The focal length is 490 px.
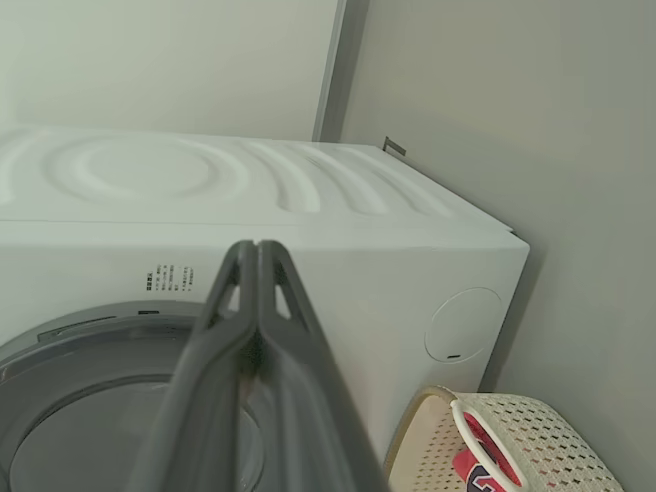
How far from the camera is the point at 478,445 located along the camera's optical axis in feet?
1.710

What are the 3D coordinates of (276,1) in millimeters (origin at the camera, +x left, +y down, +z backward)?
(103, -488, -978)

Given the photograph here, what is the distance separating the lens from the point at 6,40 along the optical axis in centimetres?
83.6

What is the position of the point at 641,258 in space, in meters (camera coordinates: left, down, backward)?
(-0.300, 0.012, -0.527)

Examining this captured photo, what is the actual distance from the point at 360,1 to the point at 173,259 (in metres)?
0.815

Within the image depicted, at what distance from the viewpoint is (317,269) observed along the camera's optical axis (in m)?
0.512

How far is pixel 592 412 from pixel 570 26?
43.4cm

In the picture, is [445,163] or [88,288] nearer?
[88,288]

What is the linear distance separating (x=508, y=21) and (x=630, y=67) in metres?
0.198

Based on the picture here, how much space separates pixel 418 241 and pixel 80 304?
360mm

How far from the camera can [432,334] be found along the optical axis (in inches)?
23.42

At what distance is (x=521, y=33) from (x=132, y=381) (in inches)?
25.12

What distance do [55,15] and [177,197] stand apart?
58.1 cm

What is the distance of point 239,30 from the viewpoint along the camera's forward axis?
982mm

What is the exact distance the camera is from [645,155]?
20.88 inches

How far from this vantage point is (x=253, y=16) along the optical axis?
978mm

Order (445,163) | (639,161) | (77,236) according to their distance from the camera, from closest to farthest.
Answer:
(77,236) → (639,161) → (445,163)

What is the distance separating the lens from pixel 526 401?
0.581 meters

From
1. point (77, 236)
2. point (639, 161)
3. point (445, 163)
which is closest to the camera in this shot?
point (77, 236)

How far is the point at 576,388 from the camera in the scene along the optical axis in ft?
1.910

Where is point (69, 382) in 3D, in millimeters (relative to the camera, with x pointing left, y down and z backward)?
(258, 138, -455)

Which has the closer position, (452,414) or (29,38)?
(452,414)

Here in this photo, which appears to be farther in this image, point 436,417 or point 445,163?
point 445,163
